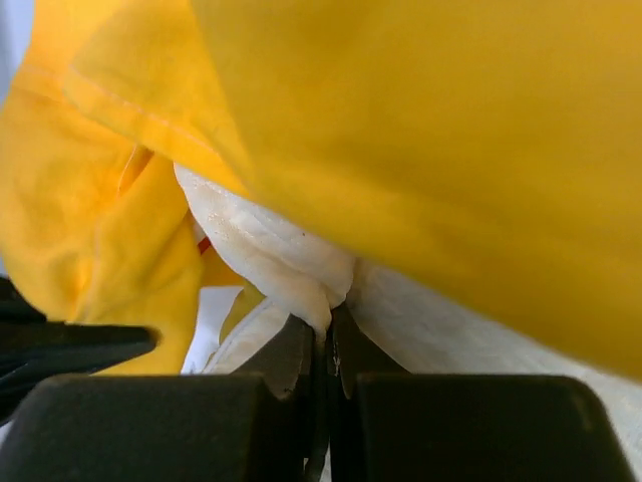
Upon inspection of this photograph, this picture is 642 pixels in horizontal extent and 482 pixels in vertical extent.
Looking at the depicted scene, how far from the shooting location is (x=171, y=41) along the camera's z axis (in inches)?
5.31

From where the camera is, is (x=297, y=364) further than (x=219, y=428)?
Yes

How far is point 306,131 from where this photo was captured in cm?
13.0

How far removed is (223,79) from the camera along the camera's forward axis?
0.135 metres

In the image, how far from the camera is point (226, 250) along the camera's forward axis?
12.9 centimetres

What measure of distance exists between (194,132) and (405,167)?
71 millimetres

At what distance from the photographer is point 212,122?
13.3 cm

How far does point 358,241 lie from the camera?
126mm

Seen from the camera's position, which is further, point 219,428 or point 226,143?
point 226,143

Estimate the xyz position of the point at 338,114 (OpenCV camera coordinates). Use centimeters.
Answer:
(0.4, -4.2, 12.7)

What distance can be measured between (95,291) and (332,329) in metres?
0.083

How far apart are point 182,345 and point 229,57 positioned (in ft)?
0.370

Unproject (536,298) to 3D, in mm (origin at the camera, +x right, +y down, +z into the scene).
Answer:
(64, 17, 119)

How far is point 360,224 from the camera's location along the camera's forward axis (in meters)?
0.125

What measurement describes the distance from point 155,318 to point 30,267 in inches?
1.78

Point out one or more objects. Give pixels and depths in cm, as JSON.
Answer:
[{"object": "yellow pillowcase", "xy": [452, 132], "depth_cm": 12.0}]

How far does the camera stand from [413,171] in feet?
0.407

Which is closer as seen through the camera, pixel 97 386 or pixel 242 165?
pixel 97 386
